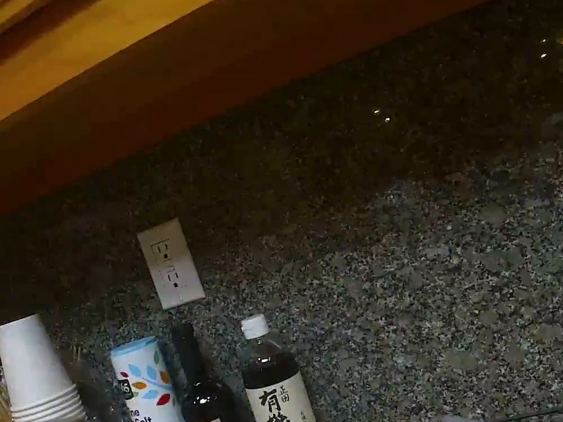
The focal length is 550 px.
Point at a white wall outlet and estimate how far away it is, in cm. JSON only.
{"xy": [163, 246], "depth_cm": 73.6}
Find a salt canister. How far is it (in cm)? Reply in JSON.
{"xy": [139, 363], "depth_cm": 70.3}
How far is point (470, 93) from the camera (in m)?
0.573
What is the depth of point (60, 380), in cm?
68.4
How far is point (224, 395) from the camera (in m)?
0.671
